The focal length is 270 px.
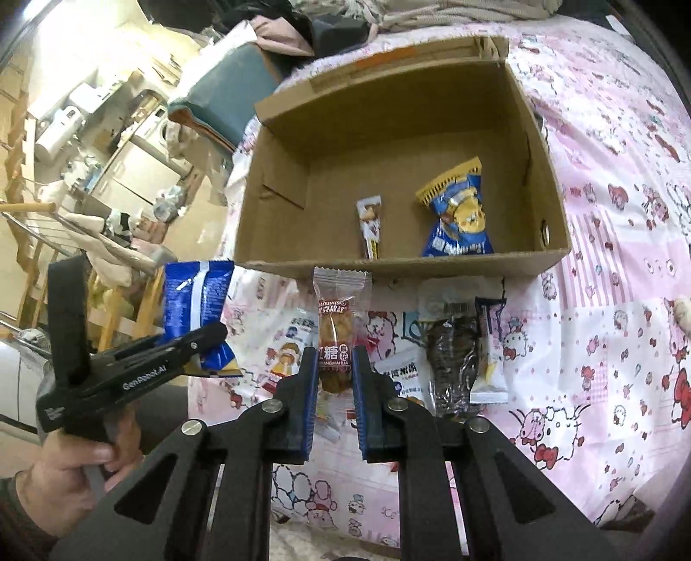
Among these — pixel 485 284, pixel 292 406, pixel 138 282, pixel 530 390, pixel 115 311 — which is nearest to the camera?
pixel 292 406

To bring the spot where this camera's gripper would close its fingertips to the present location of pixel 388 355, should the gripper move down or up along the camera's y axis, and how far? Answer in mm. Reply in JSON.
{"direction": "down", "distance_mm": 27}

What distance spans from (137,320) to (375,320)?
1611 mm

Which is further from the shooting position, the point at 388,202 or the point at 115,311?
the point at 115,311

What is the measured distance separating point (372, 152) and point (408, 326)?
215mm

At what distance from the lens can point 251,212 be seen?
265 millimetres

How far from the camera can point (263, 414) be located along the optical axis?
74 mm

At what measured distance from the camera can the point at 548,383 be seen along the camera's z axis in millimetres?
152

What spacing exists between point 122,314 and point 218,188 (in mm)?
1259

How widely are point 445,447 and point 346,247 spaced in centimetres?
25.5

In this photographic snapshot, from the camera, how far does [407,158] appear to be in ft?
0.91

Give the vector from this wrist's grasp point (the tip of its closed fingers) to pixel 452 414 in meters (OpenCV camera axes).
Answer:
(0.086, 0.058, 0.038)

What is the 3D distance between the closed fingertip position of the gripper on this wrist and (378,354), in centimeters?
12.5

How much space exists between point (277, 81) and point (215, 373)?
3.075 feet

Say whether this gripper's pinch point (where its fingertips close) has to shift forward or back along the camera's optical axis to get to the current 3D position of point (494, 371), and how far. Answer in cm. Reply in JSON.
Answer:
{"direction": "forward", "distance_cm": 3.2}

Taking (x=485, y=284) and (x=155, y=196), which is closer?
(x=485, y=284)

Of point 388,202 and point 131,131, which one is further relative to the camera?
point 131,131

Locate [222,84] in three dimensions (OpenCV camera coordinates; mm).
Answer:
(-282, -510, 479)

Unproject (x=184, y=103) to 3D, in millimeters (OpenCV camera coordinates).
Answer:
(-330, -404, 410)

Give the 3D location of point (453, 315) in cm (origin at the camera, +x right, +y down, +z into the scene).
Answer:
(10.4, 2.5, 21.6)

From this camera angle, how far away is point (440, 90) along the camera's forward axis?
19.2 centimetres

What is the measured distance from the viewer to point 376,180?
29.3cm

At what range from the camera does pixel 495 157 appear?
22.2 cm

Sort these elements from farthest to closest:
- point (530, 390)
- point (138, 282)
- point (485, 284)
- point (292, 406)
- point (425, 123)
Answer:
point (138, 282) → point (425, 123) → point (485, 284) → point (530, 390) → point (292, 406)

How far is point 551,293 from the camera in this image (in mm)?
178

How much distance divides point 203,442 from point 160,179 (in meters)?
2.85

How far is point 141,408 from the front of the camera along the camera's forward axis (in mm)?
286
